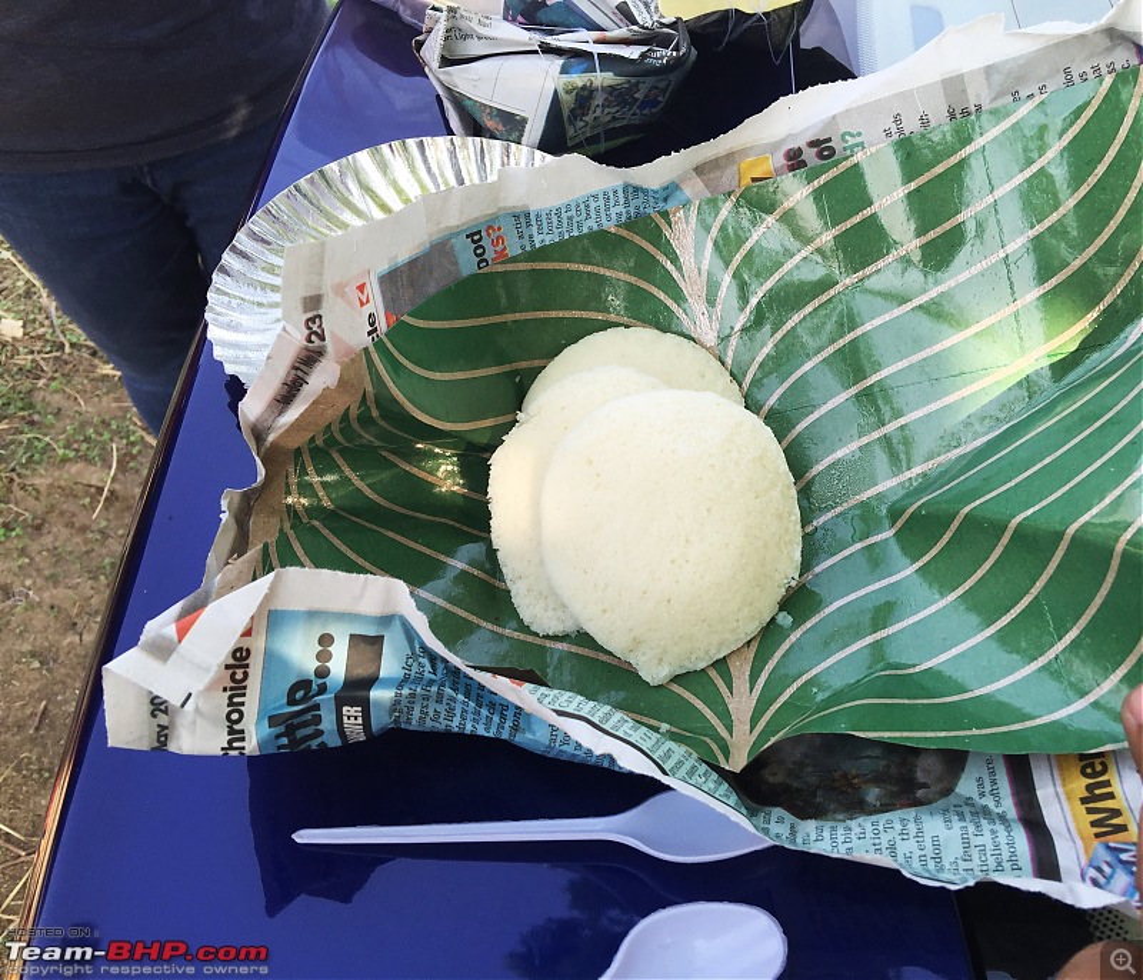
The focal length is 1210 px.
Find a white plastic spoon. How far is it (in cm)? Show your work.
Position in the image: (632, 829)
Edges: (297, 833), (765, 837)
Apparent size = √((765 − 297)² + (837 − 833)²) = 468 px
Actual size ≈ 15.1 cm
Depth = focal length × actual size / apparent size = 1210 × 15.1 / 468 = 39.0 cm
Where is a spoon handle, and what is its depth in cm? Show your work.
Position in the image: (462, 832)
Edges: (293, 837), (625, 837)
Apparent size = 625 − 293 = 332 px
Actual size ≈ 10.8 cm
Depth = focal length × actual size / apparent size = 1210 × 10.8 / 332 = 39.4 cm
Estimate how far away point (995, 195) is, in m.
0.434
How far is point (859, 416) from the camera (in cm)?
44.7
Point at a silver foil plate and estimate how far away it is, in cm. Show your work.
Position in the image: (332, 216)
Edges: (206, 319), (500, 142)
Apparent size = √((500 − 206)² + (319 − 142)²) = 343 px
Actual size ≈ 14.2 cm
Depth = focal length × actual size / apparent size = 1210 × 14.2 / 343 = 50.1 cm
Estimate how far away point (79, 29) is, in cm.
52.2
